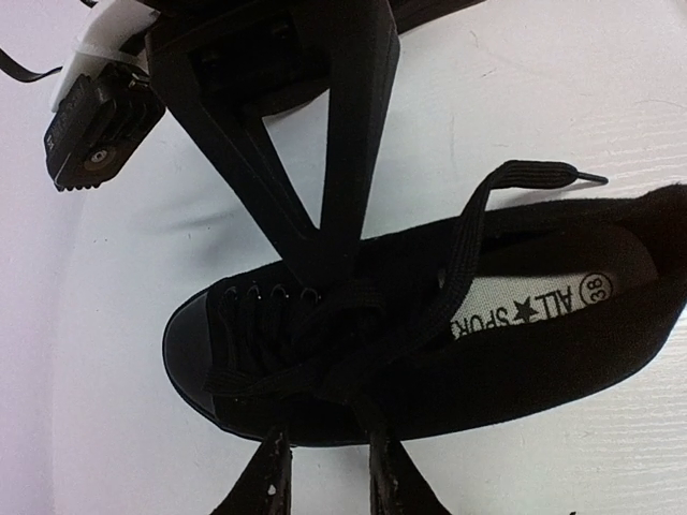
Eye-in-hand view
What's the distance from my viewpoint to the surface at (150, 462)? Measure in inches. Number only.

9.3

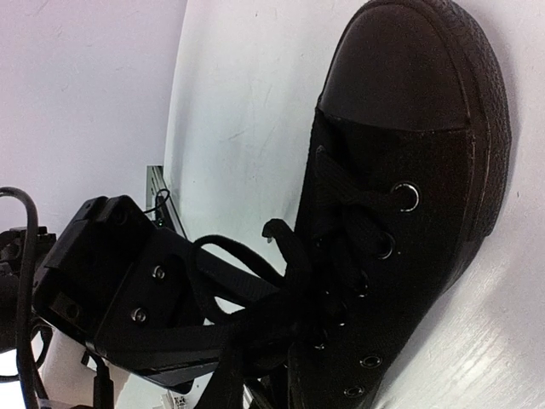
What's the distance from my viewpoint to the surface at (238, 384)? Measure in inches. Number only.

2.8

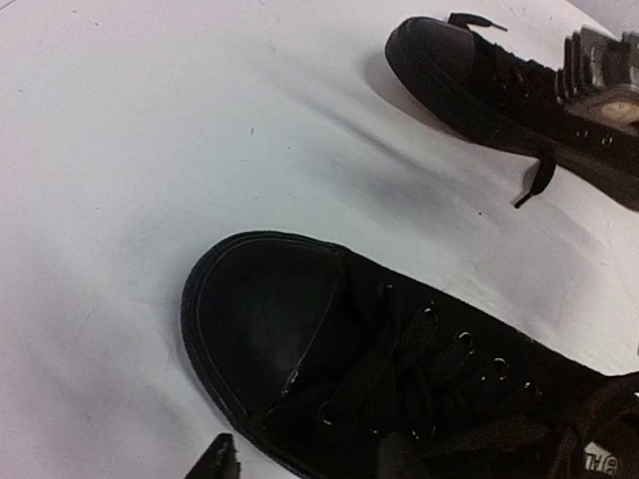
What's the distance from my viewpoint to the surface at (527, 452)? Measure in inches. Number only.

4.3

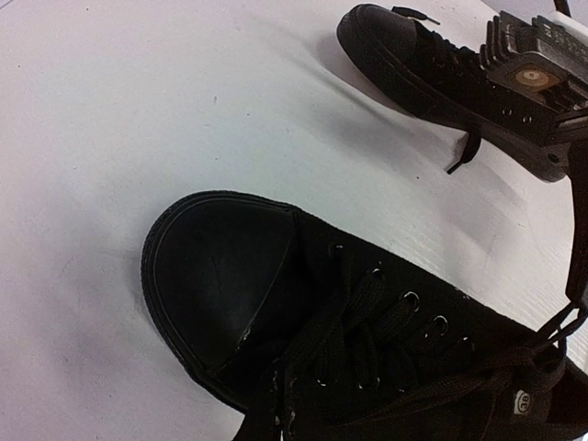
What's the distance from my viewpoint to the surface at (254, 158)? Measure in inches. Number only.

6.8

